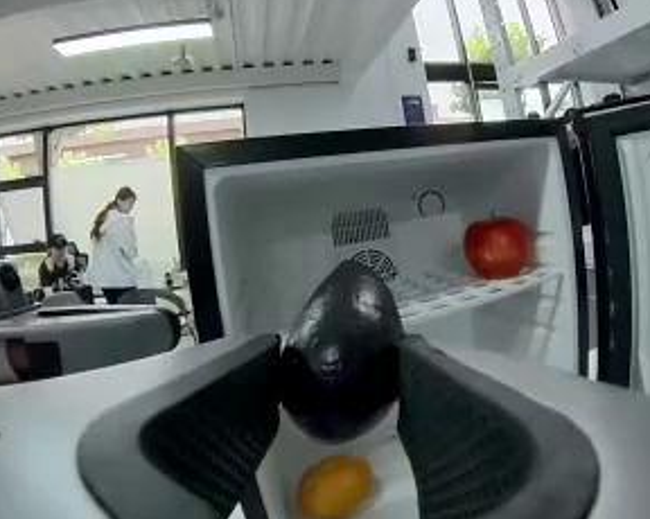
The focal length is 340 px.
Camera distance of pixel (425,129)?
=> 1.0ft
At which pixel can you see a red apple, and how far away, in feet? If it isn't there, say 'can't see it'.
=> (497,247), 1.2ft
